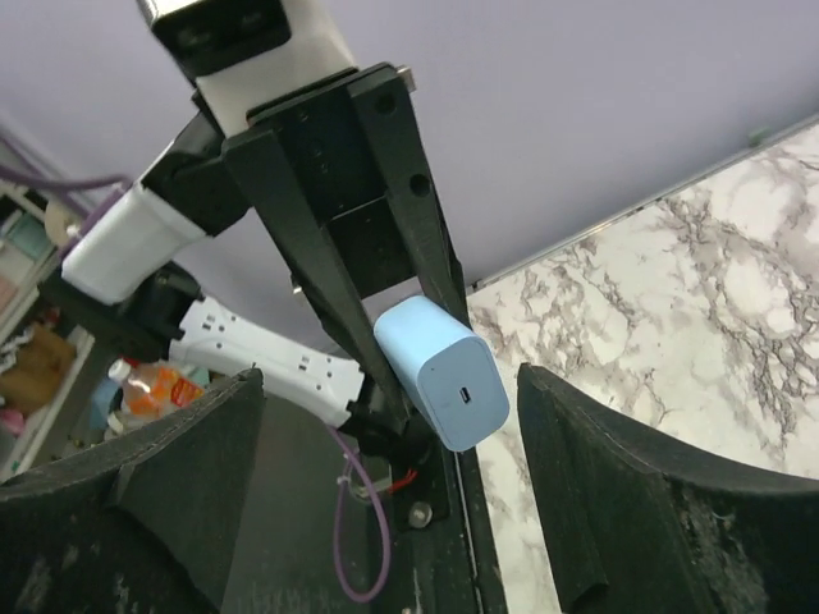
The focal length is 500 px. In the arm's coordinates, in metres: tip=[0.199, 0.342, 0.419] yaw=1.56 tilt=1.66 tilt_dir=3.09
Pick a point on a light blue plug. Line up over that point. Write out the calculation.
Light blue plug: pixel (442, 363)
Going straight down, the gripper lands at: (423, 408)
Offset right in the image ≈ 0.011 m
Offset up in the image ≈ 0.008 m
Image right, in the arm's axes = (cos(yaw), sin(yaw)) = (cos(1.56), sin(1.56)) = (0.011, 1.000)
Image up, in the arm's axes = (-sin(yaw), cos(yaw)) = (-1.000, 0.011)
Move = offset right × image right + offset up × image up = 0.011 × (0.011, 1.000) + 0.008 × (-1.000, 0.011) = (-0.008, 0.011) m
Target = tip + move = (0.199, 0.342) + (-0.008, 0.011) = (0.191, 0.353) m
Distance to move = √((-0.008)² + 0.011²) = 0.014 m
Lined up before moving (within 0.02 m)? 0.014 < 0.02, so yes
